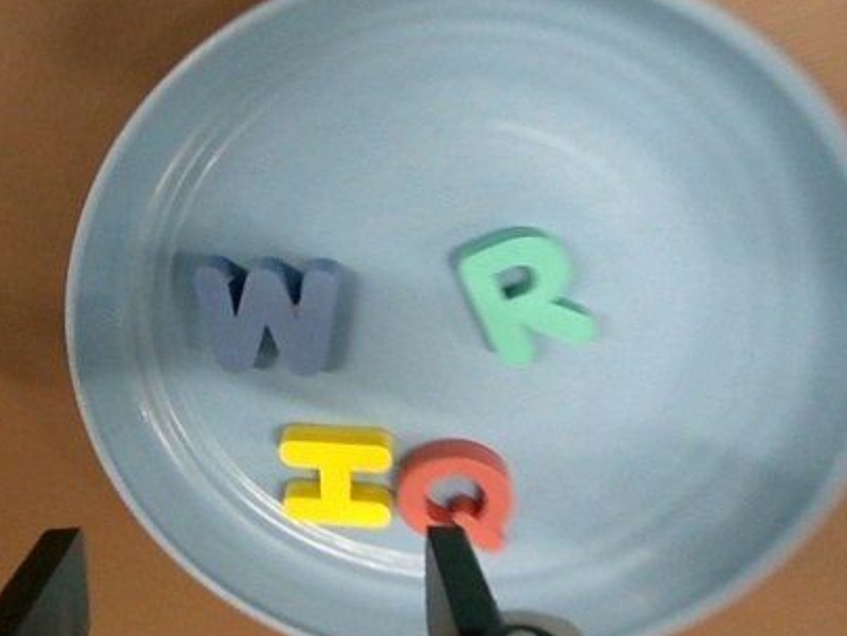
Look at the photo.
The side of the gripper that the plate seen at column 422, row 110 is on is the right.
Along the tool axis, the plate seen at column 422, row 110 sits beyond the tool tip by 4.3 centimeters.
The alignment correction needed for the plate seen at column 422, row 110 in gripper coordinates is 3.9 centimeters right and 9.1 centimeters up.
